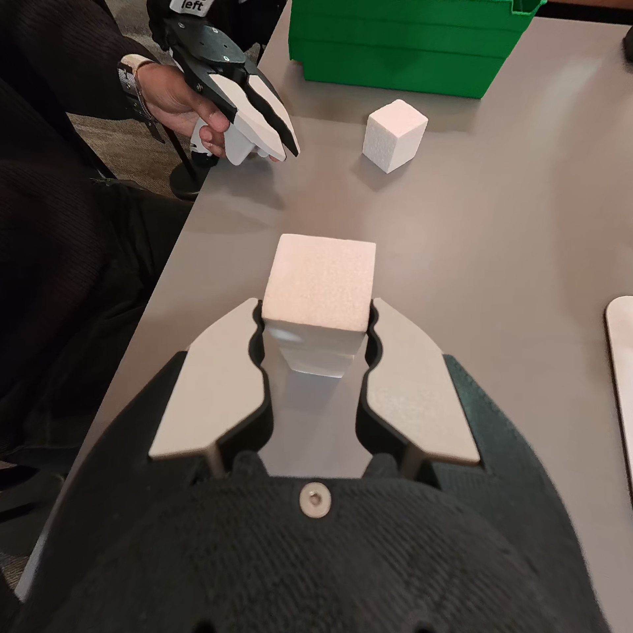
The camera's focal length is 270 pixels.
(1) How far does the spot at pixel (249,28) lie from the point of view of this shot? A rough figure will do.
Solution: 32 inches
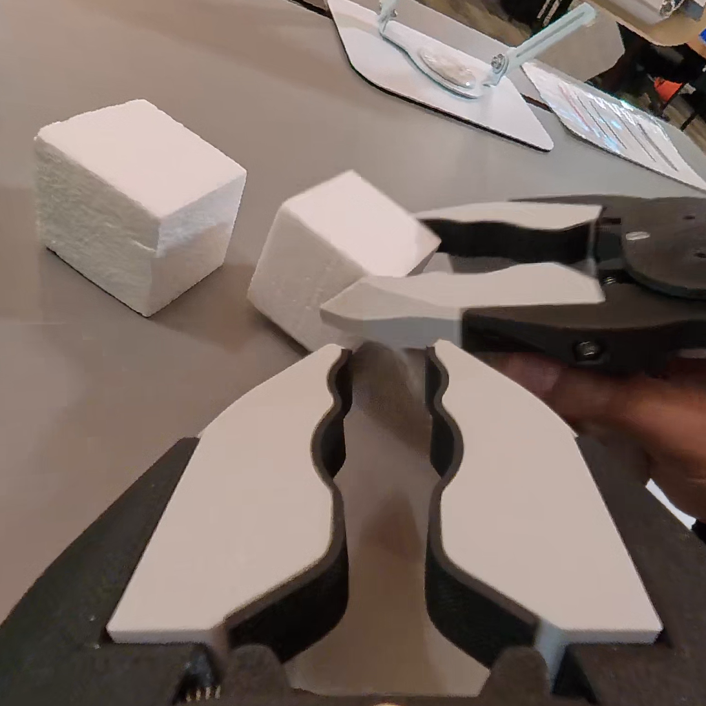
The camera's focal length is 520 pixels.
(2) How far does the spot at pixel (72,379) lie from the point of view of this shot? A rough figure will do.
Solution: 7 inches
